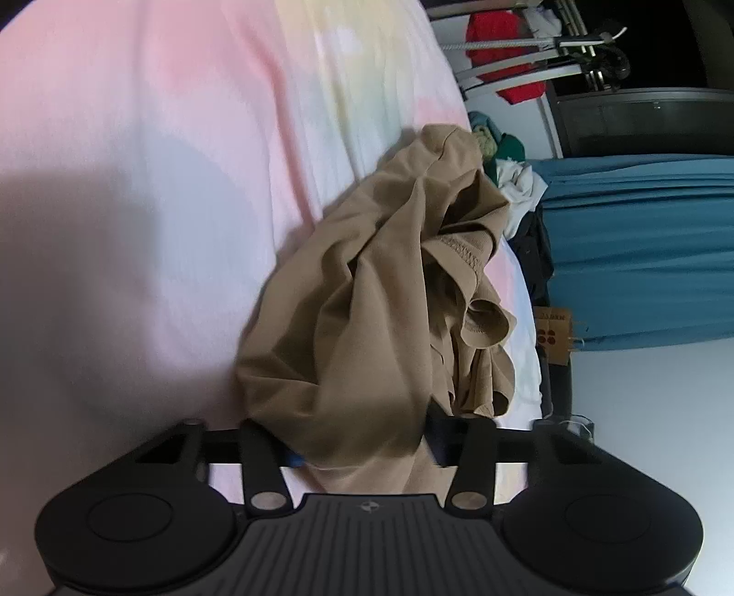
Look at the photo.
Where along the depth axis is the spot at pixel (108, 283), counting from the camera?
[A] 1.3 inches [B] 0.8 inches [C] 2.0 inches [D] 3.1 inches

[D] 3.1 inches

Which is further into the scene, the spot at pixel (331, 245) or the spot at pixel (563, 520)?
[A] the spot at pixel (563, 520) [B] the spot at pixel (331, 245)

[B] the spot at pixel (331, 245)

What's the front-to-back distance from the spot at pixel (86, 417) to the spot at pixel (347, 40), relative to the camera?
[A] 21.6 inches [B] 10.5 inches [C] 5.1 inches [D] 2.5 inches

[C] 5.1 inches

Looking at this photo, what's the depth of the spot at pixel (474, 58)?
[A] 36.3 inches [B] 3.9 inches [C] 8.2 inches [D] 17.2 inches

[A] 36.3 inches

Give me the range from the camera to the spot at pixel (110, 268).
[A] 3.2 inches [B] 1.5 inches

[A] 3.2 inches

